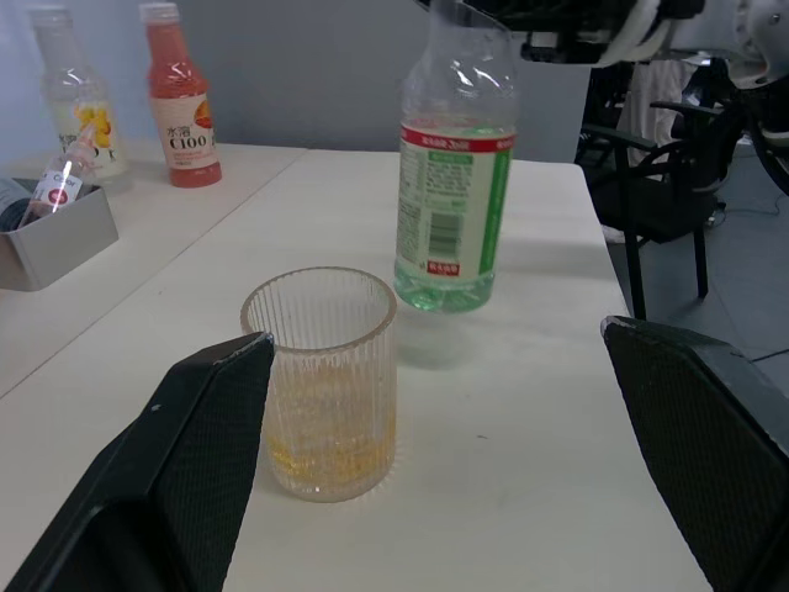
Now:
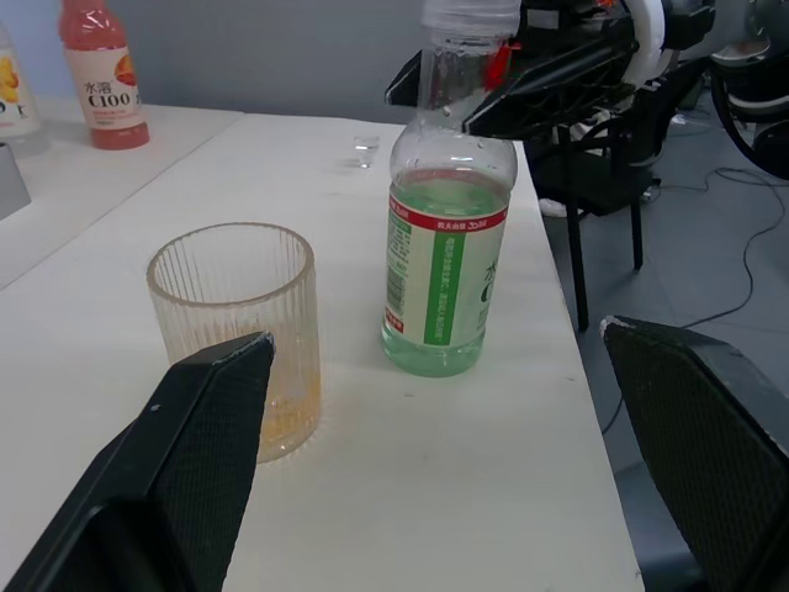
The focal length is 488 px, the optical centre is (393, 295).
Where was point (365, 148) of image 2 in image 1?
hidden
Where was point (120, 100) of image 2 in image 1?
[197, 142]
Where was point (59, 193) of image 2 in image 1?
[143, 229]
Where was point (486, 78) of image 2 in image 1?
moved
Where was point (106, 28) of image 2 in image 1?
[188, 78]
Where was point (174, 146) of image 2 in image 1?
[244, 183]
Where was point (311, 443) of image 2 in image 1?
[386, 482]
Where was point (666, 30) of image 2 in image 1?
moved
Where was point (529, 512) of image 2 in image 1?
[612, 565]
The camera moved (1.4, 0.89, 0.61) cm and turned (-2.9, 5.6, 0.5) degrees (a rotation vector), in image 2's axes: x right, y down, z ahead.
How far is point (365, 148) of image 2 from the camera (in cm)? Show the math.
In image 1: hidden, so can't triangulate
Depth by eye ≈ 58.2 cm
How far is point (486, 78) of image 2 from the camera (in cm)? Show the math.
In image 1: it moved, so can't triangulate
Depth by eye ≈ 19.8 cm
